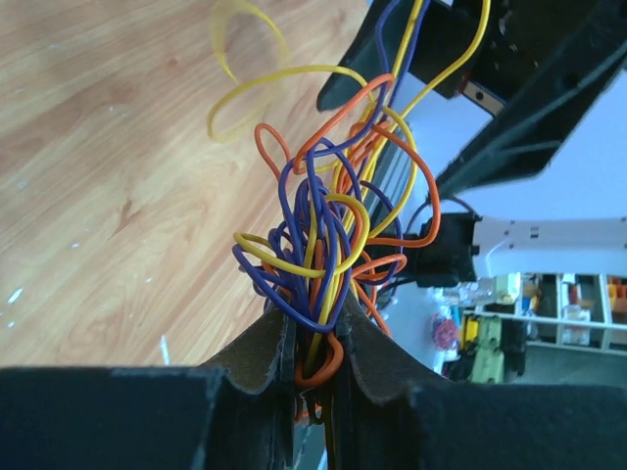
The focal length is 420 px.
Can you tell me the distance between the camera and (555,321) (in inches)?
167.19

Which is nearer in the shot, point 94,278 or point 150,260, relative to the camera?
point 94,278

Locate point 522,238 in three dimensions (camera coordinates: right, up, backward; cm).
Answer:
(24.0, -0.4, -48.0)

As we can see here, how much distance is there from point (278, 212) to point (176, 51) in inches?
6.53

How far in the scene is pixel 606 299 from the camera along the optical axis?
167.07 inches

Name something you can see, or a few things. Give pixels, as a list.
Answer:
- cables (329, 225)

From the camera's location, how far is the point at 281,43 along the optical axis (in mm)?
410

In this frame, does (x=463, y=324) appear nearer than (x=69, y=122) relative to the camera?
No

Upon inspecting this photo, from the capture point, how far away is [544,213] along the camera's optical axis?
0.80 m

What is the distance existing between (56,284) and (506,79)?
0.28 m

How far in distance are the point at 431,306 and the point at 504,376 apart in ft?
12.87

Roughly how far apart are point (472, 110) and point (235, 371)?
0.76m

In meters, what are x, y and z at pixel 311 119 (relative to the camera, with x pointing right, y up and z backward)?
(-0.003, 0.125, -0.461)

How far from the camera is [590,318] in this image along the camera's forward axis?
4217mm

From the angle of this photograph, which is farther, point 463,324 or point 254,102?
point 463,324

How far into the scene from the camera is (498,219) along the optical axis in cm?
50.6

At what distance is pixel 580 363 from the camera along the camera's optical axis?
4261mm

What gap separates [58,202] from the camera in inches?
8.77
